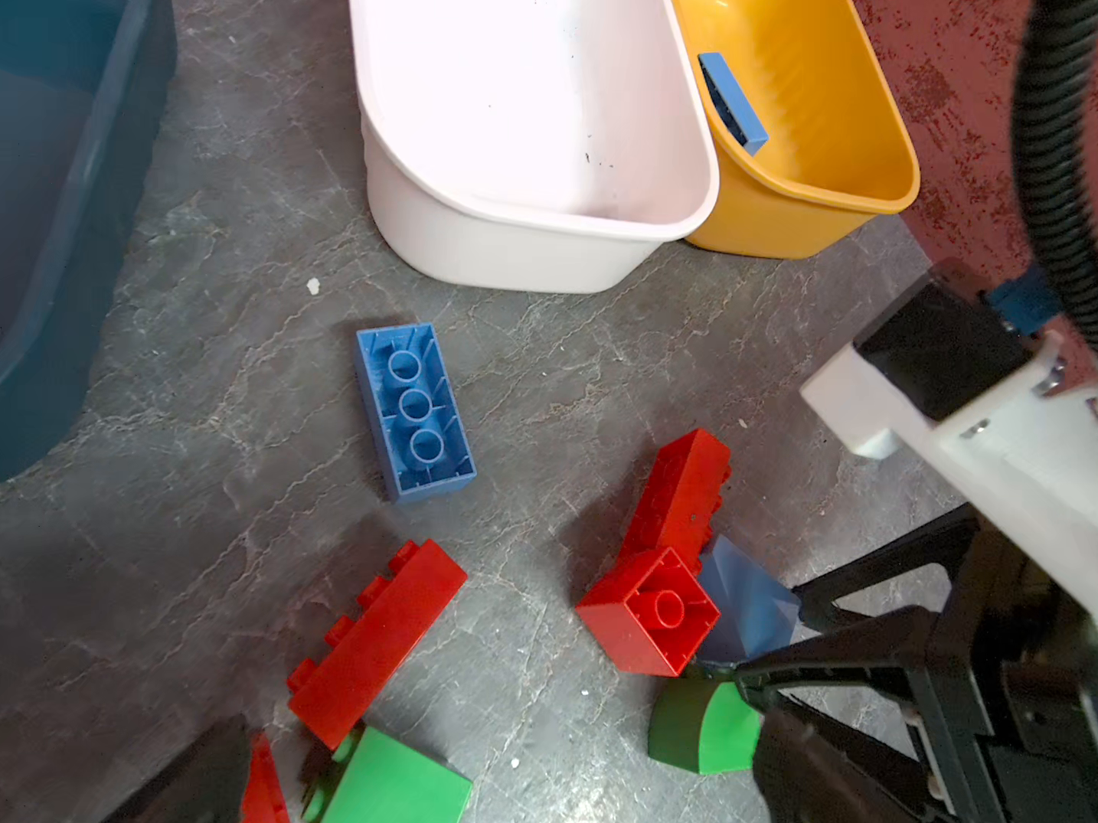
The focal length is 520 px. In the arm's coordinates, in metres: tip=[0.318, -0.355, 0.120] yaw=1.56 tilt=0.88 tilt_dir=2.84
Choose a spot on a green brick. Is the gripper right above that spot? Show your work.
Green brick: at (387, 808)
Going straight down, the gripper lands at: (400, 704)
Offset right in the picture ≈ -0.007 m
Offset up in the picture ≈ -0.024 m
Picture right, in the arm's axes = (cos(yaw), sin(yaw)) = (cos(1.56), sin(1.56)) = (0.011, 1.000)
Picture up, in the arm's axes = (-sin(yaw), cos(yaw)) = (-1.000, 0.011)
Move = offset right * picture right + offset up * picture up = -0.007 * (0.011, 1.000) + (-0.024) * (-1.000, 0.011) = (0.024, -0.007) m
Goal = tip + move = (0.318, -0.355) + (0.024, -0.007) = (0.342, -0.362) m
Distance to move = sqrt(0.024^2 + (-0.007)^2) = 0.025 m
Lined up (within 0.02 m)? 0.025 >= 0.02, so no
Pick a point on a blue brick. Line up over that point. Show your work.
Blue brick: at (428, 466)
Going straight down, the gripper lands at: (400, 704)
Offset right in the picture ≈ 0.003 m
Offset up in the picture ≈ 0.080 m
Picture right, in the arm's axes = (cos(yaw), sin(yaw)) = (cos(1.56), sin(1.56)) = (0.011, 1.000)
Picture up, in the arm's axes = (-sin(yaw), cos(yaw)) = (-1.000, 0.011)
Move = offset right * picture right + offset up * picture up = 0.003 * (0.011, 1.000) + 0.080 * (-1.000, 0.011) = (-0.080, 0.004) m
Goal = tip + move = (0.318, -0.355) + (-0.080, 0.004) = (0.238, -0.351) m
Distance to move = sqrt((-0.080)^2 + 0.004^2) = 0.080 m
Lined up to begin with (within 0.02 m)? 0.080 >= 0.02, so no
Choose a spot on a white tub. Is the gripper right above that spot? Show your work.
White tub: at (540, 160)
Going straight down, the gripper lands at: (400, 704)
Offset right in the picture ≈ 0.061 m
Offset up in the picture ≈ 0.260 m
Picture right, in the arm's axes = (cos(yaw), sin(yaw)) = (cos(1.56), sin(1.56)) = (0.011, 1.000)
Picture up, in the arm's axes = (-sin(yaw), cos(yaw)) = (-1.000, 0.011)
Move = offset right * picture right + offset up * picture up = 0.061 * (0.011, 1.000) + 0.260 * (-1.000, 0.011) = (-0.259, 0.064) m
Goal = tip + move = (0.318, -0.355) + (-0.259, 0.064) = (0.059, -0.291) m
Distance to move = sqrt((-0.259)^2 + 0.064^2) = 0.267 m
Lined up (within 0.02 m)? 0.267 >= 0.02, so no
